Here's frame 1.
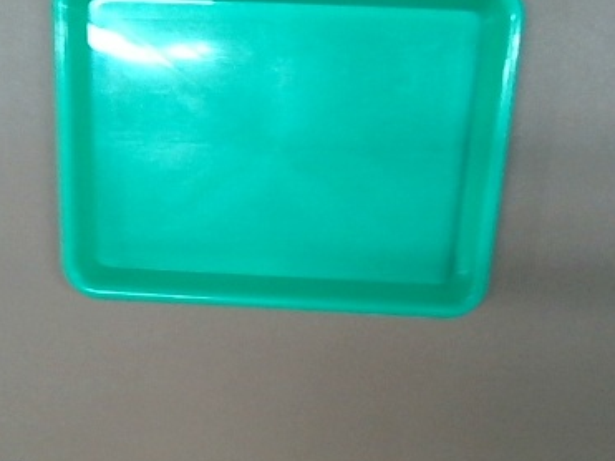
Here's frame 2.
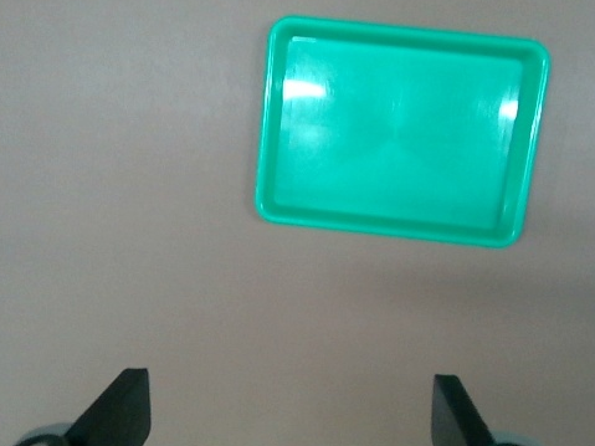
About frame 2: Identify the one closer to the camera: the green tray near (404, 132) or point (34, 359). green tray near (404, 132)
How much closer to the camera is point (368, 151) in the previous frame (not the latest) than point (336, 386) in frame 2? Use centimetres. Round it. 16
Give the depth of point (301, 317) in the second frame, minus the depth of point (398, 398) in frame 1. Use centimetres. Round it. 10
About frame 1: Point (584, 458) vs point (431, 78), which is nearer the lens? point (431, 78)
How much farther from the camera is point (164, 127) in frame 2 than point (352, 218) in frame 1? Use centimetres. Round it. 11
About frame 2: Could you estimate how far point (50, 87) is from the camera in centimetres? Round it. 64
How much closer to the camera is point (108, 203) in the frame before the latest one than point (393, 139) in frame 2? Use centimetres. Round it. 9
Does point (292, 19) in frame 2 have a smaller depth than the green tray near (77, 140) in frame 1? No.
